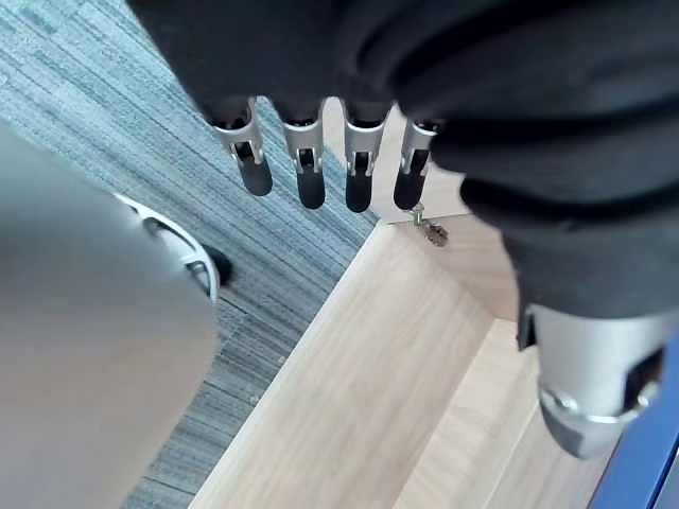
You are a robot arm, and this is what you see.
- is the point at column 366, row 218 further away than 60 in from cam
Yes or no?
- No
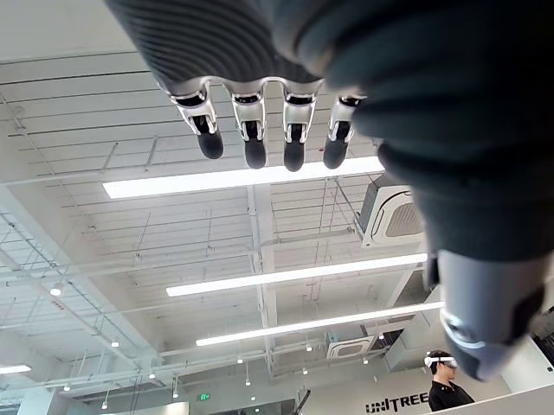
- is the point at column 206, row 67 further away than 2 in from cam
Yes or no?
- Yes
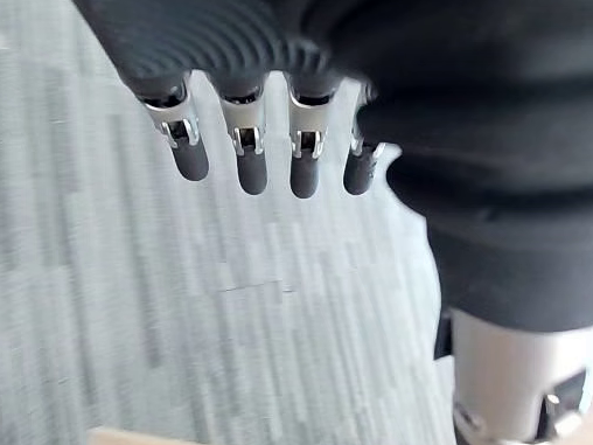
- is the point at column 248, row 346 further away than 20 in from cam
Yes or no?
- Yes
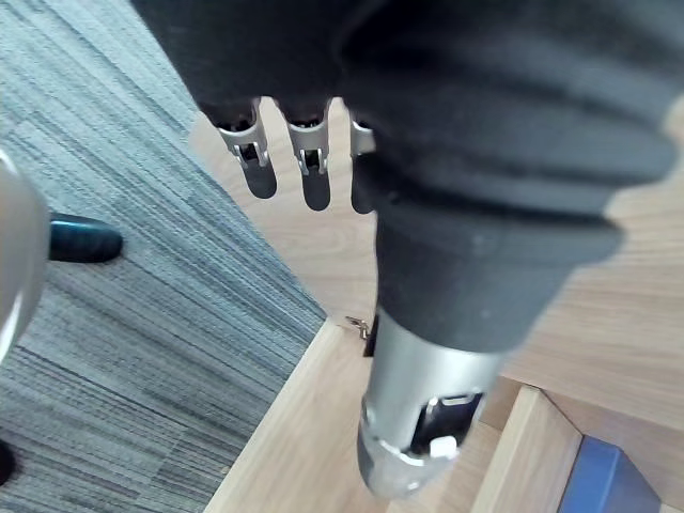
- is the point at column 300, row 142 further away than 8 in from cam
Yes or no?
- No
